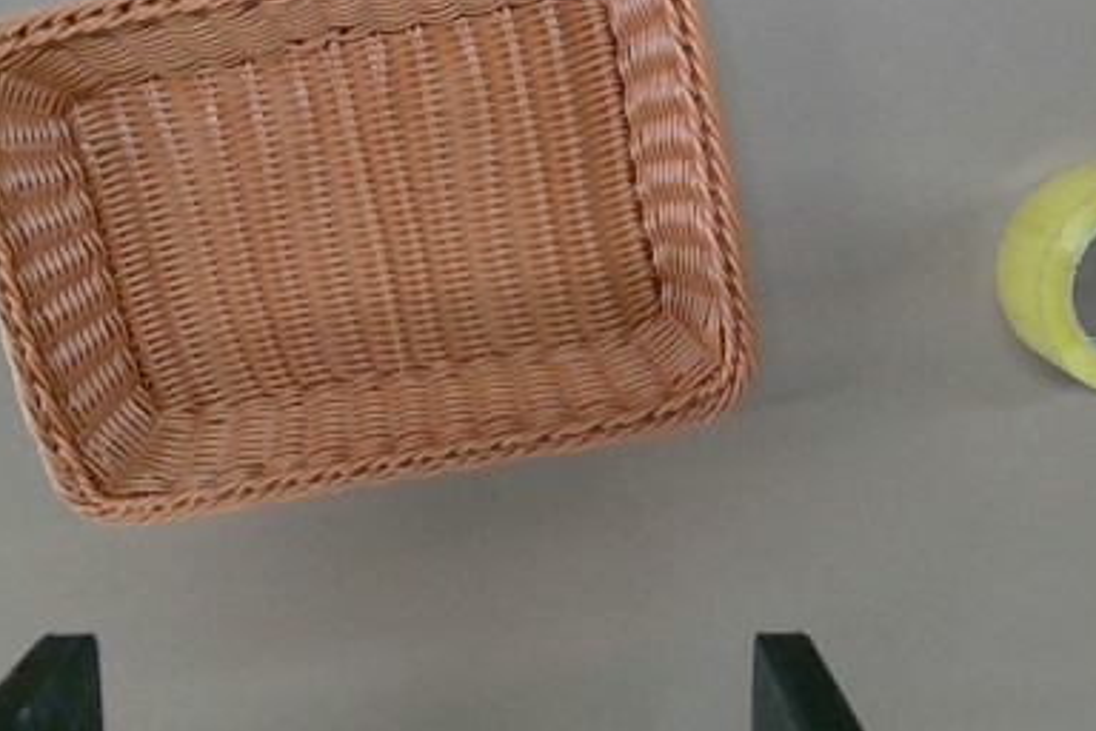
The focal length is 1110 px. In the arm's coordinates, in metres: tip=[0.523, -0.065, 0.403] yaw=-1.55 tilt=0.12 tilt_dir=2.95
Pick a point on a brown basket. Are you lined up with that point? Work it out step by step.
Brown basket: pixel (372, 212)
Spot straight below the gripper: (499, 204)
Offset right in the picture ≈ -0.063 m
Offset up in the picture ≈ -0.004 m
Picture right, in the arm's axes = (cos(yaw), sin(yaw)) = (cos(-1.55), sin(-1.55)) = (0.021, -1.000)
Picture up, in the arm's axes = (-sin(yaw), cos(yaw)) = (1.000, 0.021)
Move = offset right × picture right + offset up × picture up = -0.063 × (0.021, -1.000) + (-0.004) × (1.000, 0.021) = (-0.005, 0.063) m
New position = tip + move = (0.523, -0.065) + (-0.005, 0.063) = (0.518, -0.002) m
Distance to move = √((-0.005)² + 0.063²) = 0.063 m
Lined up (within 0.02 m)? 0.063 ≥ 0.02, so no
